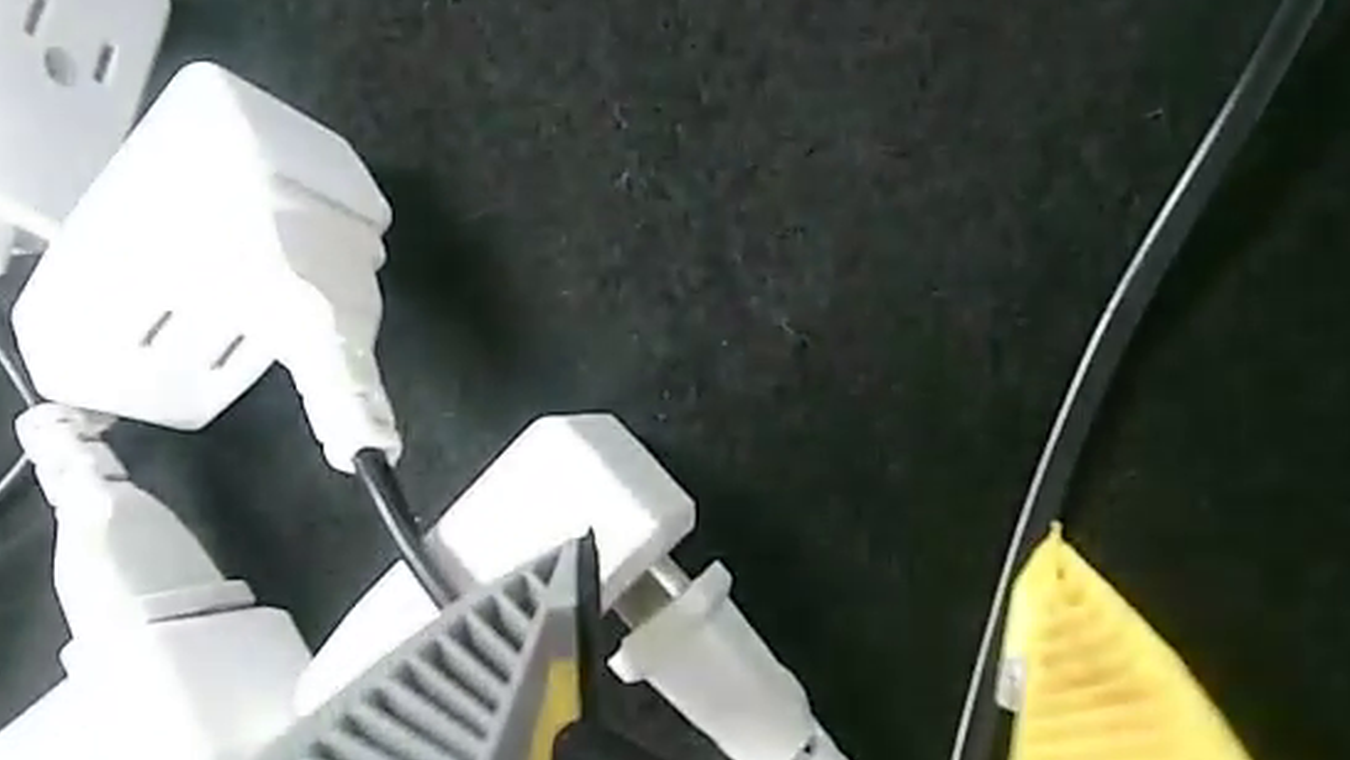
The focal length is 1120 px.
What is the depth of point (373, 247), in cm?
15.3
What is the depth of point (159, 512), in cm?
15.5
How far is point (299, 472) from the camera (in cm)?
16.7
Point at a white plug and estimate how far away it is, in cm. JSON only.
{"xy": [218, 255], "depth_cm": 14.6}
